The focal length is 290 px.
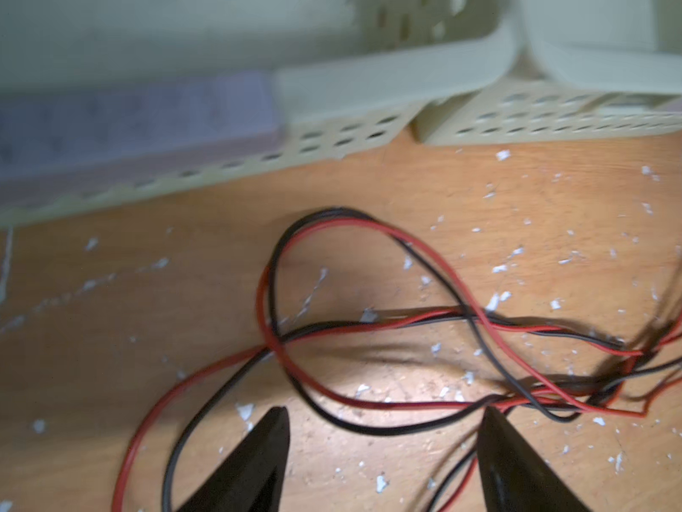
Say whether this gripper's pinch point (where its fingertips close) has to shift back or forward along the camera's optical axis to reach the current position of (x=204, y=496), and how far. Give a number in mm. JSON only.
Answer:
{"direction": "back", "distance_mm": 26}

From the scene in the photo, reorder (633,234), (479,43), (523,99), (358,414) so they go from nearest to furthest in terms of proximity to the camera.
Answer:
(479,43) → (523,99) → (358,414) → (633,234)

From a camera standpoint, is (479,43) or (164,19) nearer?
(479,43)

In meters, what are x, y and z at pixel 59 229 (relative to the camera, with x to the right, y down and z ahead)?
(-0.108, -0.010, 0.128)

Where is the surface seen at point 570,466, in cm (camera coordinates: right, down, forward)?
(14.5, 12.5, 16.0)

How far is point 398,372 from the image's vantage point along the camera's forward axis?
0.479 ft

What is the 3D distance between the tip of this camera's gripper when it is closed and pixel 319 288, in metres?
0.065

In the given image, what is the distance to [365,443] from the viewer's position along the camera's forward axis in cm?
14.3

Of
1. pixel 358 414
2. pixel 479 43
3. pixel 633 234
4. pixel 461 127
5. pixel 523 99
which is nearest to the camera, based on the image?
pixel 479 43

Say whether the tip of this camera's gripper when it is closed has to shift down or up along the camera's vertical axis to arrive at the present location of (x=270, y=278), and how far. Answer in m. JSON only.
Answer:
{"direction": "up", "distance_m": 0.042}

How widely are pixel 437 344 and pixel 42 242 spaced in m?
0.174

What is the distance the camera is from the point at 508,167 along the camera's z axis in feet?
0.516

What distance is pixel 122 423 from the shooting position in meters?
0.130

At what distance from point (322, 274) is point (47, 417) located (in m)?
0.116

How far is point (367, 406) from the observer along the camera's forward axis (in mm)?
141

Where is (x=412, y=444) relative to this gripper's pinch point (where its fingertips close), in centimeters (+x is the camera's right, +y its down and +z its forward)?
(2.6, 4.1, 5.4)

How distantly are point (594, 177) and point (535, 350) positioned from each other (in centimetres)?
11.2

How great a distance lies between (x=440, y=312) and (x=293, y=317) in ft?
0.251

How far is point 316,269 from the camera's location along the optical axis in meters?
0.141

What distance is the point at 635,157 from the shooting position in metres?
0.171

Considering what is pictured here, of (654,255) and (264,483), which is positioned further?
(654,255)

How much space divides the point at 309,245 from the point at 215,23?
98mm

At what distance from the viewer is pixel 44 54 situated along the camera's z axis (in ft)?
0.417

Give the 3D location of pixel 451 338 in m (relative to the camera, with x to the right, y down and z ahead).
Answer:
(0.062, 0.043, 0.151)

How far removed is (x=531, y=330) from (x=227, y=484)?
6.39 inches

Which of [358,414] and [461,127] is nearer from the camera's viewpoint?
[461,127]

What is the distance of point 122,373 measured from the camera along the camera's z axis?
5.13 inches
